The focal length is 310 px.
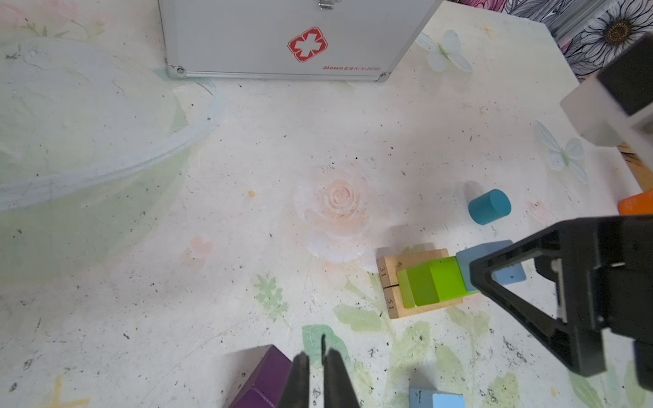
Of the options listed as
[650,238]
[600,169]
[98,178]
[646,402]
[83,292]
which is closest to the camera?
[650,238]

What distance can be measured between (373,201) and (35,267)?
270 millimetres

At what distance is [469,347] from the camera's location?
0.982ft

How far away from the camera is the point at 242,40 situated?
0.266 m

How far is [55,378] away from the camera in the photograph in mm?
184

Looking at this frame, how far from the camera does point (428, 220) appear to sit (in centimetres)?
33.6

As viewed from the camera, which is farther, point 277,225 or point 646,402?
point 646,402

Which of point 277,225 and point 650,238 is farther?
point 277,225

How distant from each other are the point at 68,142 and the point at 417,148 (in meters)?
0.336

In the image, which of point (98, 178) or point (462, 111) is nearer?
point (98, 178)

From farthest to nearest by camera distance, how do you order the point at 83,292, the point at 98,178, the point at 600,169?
the point at 600,169 > the point at 98,178 > the point at 83,292

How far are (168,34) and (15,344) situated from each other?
0.223 metres

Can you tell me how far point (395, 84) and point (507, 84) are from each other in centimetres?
22.9

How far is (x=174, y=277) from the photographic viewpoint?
0.226 meters

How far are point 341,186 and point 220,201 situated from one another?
11.7cm

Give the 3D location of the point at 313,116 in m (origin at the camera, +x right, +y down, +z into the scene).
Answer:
(-0.015, -0.088, 0.328)

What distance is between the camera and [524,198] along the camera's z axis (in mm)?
410

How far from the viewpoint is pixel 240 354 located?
22.6 centimetres

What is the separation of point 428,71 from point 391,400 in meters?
0.380

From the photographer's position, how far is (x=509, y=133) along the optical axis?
45.0 cm

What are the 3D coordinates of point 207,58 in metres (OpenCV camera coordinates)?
(-0.108, -0.123, 0.274)

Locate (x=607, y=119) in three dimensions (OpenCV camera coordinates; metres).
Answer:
(0.143, -0.041, 0.160)

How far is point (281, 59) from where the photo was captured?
30.1cm
